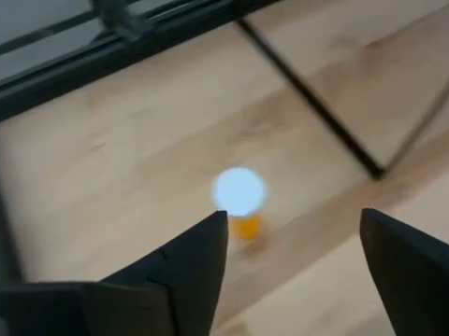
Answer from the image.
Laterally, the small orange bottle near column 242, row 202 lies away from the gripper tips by 0.9 inches left.
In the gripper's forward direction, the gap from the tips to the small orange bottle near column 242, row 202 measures 1.6 inches.
